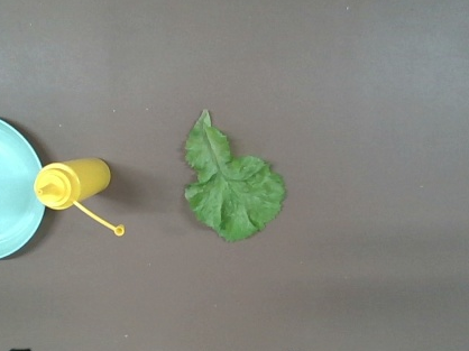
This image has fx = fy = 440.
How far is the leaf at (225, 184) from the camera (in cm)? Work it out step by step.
Physical size: about 14.4 cm
Endpoints: (185, 149), (267, 221)
Size in the image = sqrt((267 - 185)^2 + (221 - 149)^2) = 109 px
Depth = focal length * physical size / size in the image = 440 * 14.4 / 109 = 58.1 cm
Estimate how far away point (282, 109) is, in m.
0.552
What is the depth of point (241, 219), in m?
0.570
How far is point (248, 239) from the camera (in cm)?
58.2
